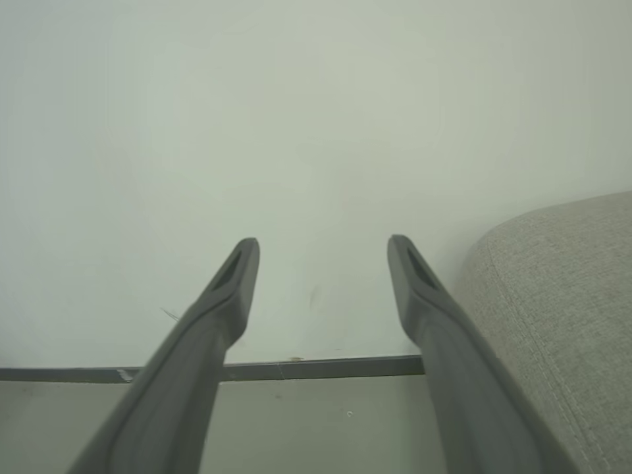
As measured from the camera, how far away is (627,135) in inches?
12.15

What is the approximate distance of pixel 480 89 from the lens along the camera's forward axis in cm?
30.8

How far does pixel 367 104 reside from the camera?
13.03 inches

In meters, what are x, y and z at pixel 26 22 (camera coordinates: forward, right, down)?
(0.331, -0.321, -0.238)

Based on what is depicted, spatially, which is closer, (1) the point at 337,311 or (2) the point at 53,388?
(1) the point at 337,311

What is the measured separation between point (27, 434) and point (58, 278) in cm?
36.6

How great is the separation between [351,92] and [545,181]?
22.6 centimetres

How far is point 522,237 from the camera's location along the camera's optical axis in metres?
0.281

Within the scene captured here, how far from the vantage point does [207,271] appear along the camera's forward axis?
1.609 feet

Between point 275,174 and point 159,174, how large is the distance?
0.155 metres

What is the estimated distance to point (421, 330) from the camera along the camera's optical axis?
87 mm

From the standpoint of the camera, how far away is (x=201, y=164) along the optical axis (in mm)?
396

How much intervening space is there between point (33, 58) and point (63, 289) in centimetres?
38.6

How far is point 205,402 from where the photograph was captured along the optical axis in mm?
70

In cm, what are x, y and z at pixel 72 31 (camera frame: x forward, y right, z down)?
(33.2, -26.4, -22.3)

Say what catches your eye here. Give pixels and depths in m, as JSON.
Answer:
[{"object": "dark baseboard", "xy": [313, 368], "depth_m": 0.586}, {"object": "seat", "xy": [609, 295], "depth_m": 0.197}]

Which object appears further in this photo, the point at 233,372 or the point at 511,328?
the point at 233,372

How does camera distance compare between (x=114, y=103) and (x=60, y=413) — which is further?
(x=60, y=413)
